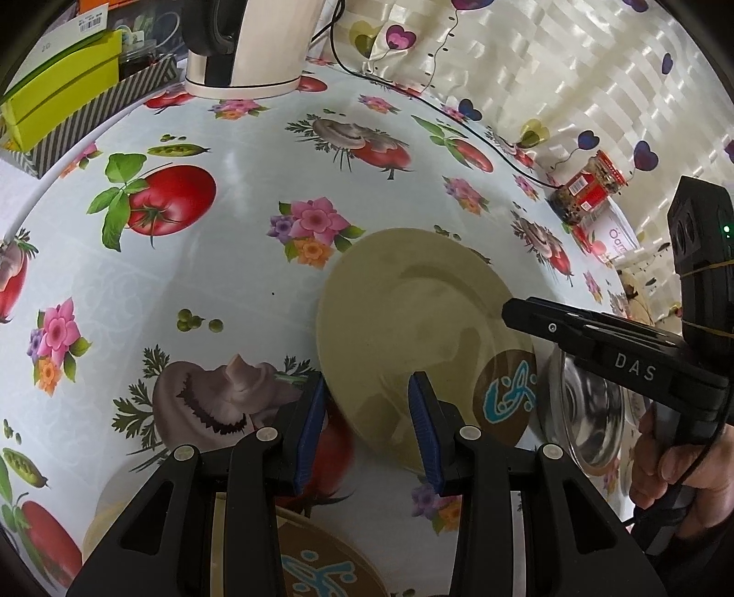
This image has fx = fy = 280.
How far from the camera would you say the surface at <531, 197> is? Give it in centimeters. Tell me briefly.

The camera sees the surface at <531, 197> at a depth of 33.5 centimeters.

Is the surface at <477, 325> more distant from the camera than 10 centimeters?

Yes.

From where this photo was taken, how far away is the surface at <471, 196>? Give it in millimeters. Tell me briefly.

In camera coordinates, the surface at <471, 196> has a depth of 257 millimeters.

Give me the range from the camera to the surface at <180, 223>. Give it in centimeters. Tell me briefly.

Relative to the camera, the surface at <180, 223> sits at a depth of 13.8 centimeters.

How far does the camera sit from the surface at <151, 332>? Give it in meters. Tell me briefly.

The surface at <151, 332> lies at roughly 0.111 meters from the camera.

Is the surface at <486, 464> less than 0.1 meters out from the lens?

Yes.

